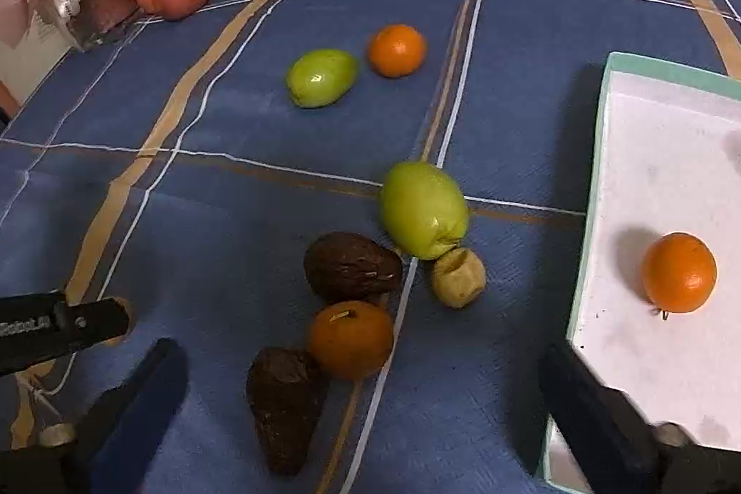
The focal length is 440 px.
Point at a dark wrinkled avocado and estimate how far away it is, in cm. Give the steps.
Position in the image: (347, 266)
Endpoints: (305, 271), (399, 259)
Apparent span = √((399 − 305)² + (271 − 259)²) = 95 px
Physical span ≈ 4.3 cm
Depth = focal length × physical span ÷ apparent span = 440 × 4.3 ÷ 95 = 19.9 cm
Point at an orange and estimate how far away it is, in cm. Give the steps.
Position in the image: (351, 336)
Endpoints: (308, 340), (392, 340)
Apparent span = 392 − 308 = 84 px
Physical span ≈ 3.5 cm
Depth = focal length × physical span ÷ apparent span = 440 × 3.5 ÷ 84 = 18.3 cm
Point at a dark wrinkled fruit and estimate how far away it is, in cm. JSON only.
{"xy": [283, 382], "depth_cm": 16.8}
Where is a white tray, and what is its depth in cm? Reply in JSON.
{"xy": [719, 144], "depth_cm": 19.2}
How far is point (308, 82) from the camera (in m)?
0.274
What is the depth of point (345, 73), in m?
0.281
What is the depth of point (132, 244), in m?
0.272
